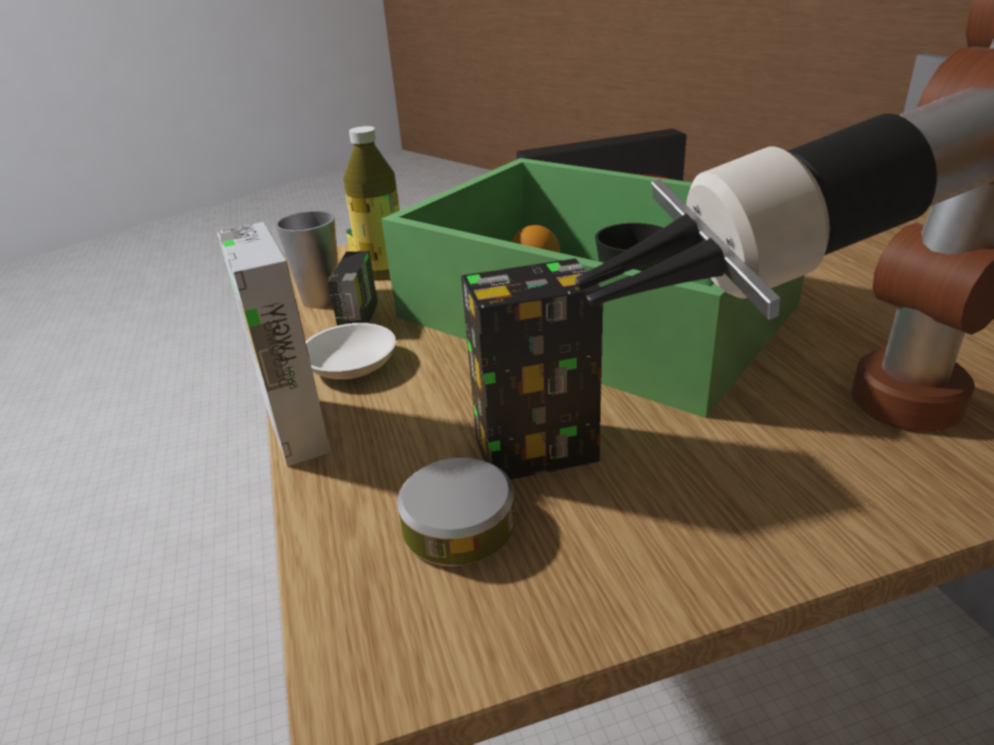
Question: Which has the larger distance to the camera, the box @ [534, 367] or the bottle @ [370, 198]?
Answer: That would be the bottle.

Question: Out of point [878, 342] and the can @ [456, 511], which one is the farther away?
Answer: Point [878, 342] is the more distant one.

Question: How far is the bowl @ [349, 350] from where the picture was taken?
Answer: Roughly 761 millimetres from the viewpoint.

Question: Which one's nearer, point [305, 307] or point [327, 672]?
Answer: Point [327, 672] is closest.

Question: Find the depth of point [912, 360].
Answer: About 582 millimetres from the camera.

